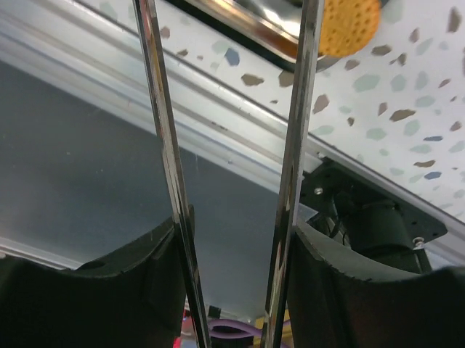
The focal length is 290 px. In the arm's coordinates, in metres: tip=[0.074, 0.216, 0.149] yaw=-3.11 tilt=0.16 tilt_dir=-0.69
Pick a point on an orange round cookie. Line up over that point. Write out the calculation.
Orange round cookie: at (351, 21)
Going straight down, the gripper lands at: (256, 85)
Error right in the picture ≈ 0.062 m
Error up in the picture ≈ 0.061 m
Picture right, in the arm's axes = (cos(yaw), sin(yaw)) = (cos(-3.11), sin(-3.11)) = (-1.000, -0.032)
Picture up, in the arm's axes = (-sin(yaw), cos(yaw)) = (0.032, -1.000)
Move = error right × picture right + error up × picture up = 0.062 × (-1.000, -0.032) + 0.061 × (0.032, -1.000) = (-0.060, -0.063) m
New position = tip + move = (0.074, 0.216) + (-0.060, -0.063) = (0.014, 0.153) m
Length of the move = √((-0.060)² + (-0.063)²) = 0.087 m
Already lined up (within 0.02 m)? 0.087 ≥ 0.02, so no
